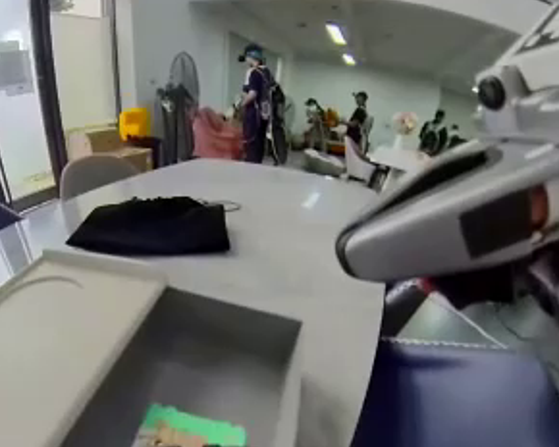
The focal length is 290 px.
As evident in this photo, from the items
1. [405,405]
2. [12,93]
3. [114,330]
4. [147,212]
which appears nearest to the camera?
[114,330]

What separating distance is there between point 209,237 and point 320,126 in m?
5.115

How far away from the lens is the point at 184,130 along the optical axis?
3.112 m

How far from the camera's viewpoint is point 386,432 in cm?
26.3

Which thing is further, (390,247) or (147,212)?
(147,212)

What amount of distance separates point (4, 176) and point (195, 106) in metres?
2.035

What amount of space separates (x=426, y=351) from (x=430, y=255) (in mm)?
268

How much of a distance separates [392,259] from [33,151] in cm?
304.0

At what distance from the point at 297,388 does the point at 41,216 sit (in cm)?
60.7

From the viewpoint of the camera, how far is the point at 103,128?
8.654ft

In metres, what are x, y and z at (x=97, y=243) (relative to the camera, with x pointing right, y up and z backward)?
(-0.259, -0.018, -0.369)

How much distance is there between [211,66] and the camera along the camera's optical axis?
397.2 centimetres

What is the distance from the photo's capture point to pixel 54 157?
2281 millimetres

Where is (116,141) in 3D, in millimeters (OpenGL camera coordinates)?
(-1493, 876, -2582)

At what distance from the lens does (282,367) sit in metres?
0.236

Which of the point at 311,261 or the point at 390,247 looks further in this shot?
the point at 311,261

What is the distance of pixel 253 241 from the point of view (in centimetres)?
47.5

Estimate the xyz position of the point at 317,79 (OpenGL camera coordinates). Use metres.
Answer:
(0.750, 2.577, -5.480)

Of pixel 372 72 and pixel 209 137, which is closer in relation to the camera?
pixel 209 137

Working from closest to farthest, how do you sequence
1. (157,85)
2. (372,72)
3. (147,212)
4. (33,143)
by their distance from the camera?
(147,212) < (33,143) < (157,85) < (372,72)

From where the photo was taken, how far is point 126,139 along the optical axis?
2776 mm

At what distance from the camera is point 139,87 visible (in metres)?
2.876

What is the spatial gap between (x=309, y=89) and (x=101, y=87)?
3.842 metres
